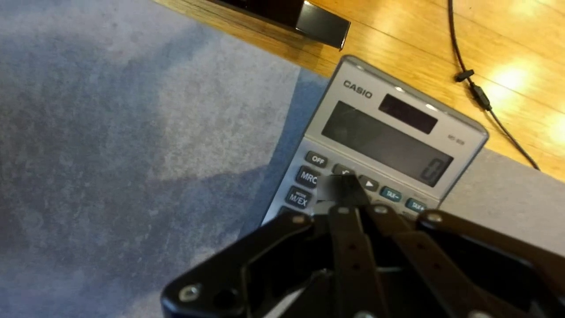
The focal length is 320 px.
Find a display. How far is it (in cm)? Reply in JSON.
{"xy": [362, 133], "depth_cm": 19.8}
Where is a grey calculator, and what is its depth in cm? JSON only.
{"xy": [385, 136], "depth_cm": 19.9}
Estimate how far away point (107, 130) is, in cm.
19.7
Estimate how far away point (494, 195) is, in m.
0.233
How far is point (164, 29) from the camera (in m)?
0.194
